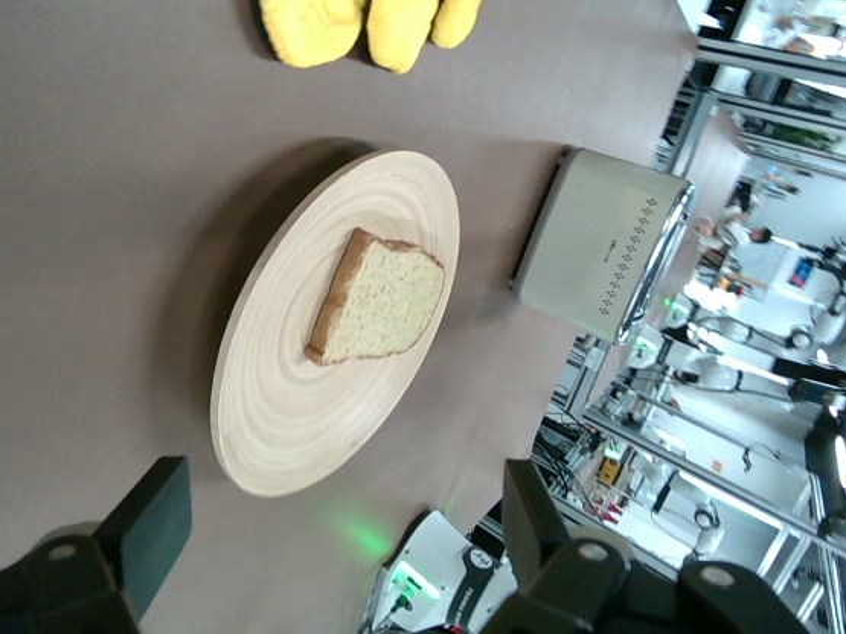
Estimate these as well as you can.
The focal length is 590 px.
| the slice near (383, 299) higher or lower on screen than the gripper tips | Higher |
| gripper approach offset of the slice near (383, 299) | 351 millimeters |
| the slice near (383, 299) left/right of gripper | Right |
